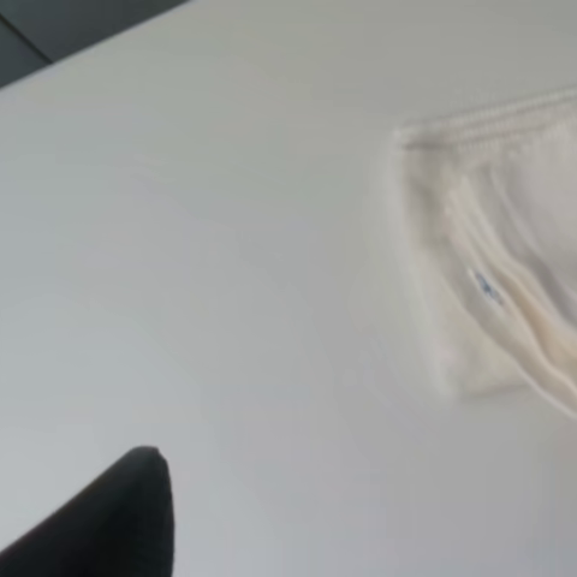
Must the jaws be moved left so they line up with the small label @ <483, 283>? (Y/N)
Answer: N.
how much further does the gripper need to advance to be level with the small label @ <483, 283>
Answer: Around 11.2 in.
